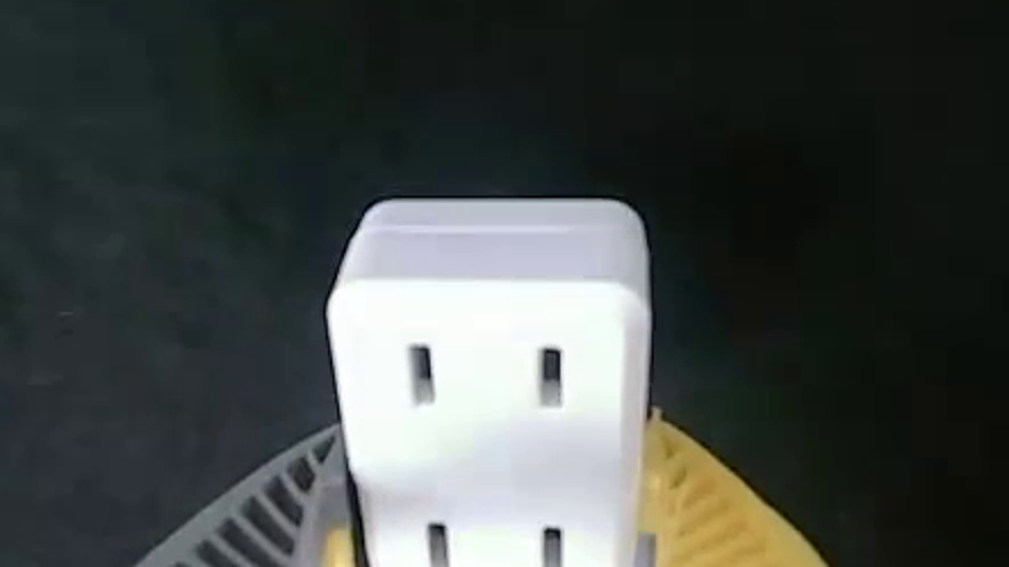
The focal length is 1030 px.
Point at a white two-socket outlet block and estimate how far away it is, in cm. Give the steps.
Location: (490, 379)
Edges: (342, 430), (643, 430)
Size in pixels = 643 - 342 = 301 px
Real size ~ 3.2 cm
Depth = focal length * real size / size in pixels = 1030 * 3.2 / 301 = 11.0 cm
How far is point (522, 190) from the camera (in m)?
0.135
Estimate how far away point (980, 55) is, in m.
0.124
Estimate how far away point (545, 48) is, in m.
0.130
